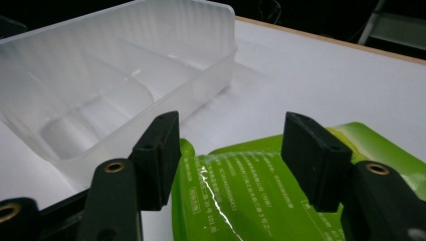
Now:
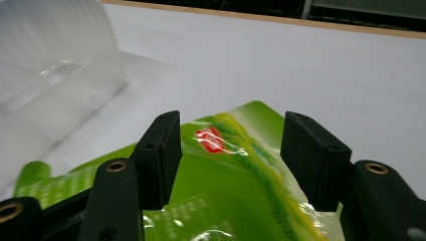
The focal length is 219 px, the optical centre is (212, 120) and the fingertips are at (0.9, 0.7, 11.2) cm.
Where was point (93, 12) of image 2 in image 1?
[221, 21]
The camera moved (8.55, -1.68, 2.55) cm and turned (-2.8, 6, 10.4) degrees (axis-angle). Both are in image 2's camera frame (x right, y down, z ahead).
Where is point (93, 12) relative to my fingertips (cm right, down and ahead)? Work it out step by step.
Match in image 1: (221, 21)
Lens distortion: small
Corrected for the turn = (221, 21) rotated by (2.8, -6, -10.4) degrees = (179, 9)
Parallax in x = 179 - 93 = 86 px
Pixels from centre = 179 - 212 = -33 px
Depth = (focal length * move right - pixels from centre * move ahead) / parallax = (219 * 8.55 - (-33) * 2.55) / 86 = (1872.45 - (-84.15)) / 86 = 1956.6 / 86 = 22.8 cm
Right of the camera = (x - centre x) * depth / focal length = (93 - 212) * 22.8 / 219 = -12.4 cm
Down from the camera = (y - centre y) * depth / focal length = (12 - 120) * 22.8 / 219 = -11.2 cm
Offset = (right, down, depth) - fingertips = (-12.4, -11.2, 22.8) - (0.9, 0.7, 11.2) = (-13.3, -11.9, 11.6) cm
Between the fingers? no
